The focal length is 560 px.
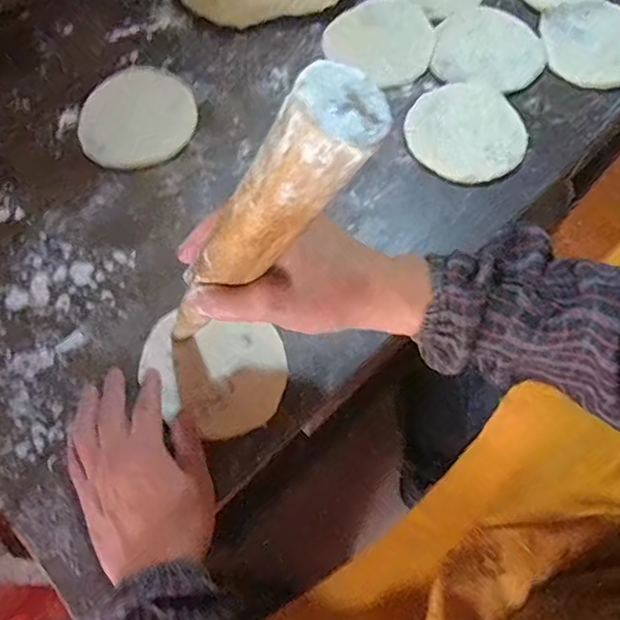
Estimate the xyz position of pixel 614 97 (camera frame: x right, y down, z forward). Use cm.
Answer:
(30.2, -21.0, 57.2)

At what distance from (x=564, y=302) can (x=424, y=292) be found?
0.076m

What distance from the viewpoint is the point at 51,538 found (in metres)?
0.410

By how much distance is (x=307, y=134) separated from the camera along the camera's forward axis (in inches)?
8.47

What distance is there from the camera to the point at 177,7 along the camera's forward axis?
628mm

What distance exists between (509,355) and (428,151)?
27.3cm

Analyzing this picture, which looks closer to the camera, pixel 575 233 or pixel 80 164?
pixel 80 164

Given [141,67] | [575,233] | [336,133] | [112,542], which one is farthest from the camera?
[575,233]

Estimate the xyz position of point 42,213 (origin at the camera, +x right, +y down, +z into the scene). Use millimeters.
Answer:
(-248, -89, 522)

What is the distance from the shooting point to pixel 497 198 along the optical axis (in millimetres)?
524

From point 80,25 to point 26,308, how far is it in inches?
13.36

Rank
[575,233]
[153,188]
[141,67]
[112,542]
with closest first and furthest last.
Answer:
[112,542] → [153,188] → [141,67] → [575,233]

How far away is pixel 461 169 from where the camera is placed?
530 mm

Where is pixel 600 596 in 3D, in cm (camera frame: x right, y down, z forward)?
(23.2, 22.9, 44.3)

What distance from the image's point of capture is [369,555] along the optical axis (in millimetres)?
593

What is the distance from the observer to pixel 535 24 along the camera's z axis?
1.997 feet

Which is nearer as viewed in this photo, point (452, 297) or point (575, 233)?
point (452, 297)

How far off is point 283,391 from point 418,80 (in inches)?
13.80

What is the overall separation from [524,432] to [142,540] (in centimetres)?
40.7

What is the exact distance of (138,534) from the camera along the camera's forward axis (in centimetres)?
36.7

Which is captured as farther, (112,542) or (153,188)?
(153,188)

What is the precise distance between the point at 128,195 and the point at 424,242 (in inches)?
11.01

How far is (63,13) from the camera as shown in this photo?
2.064 feet
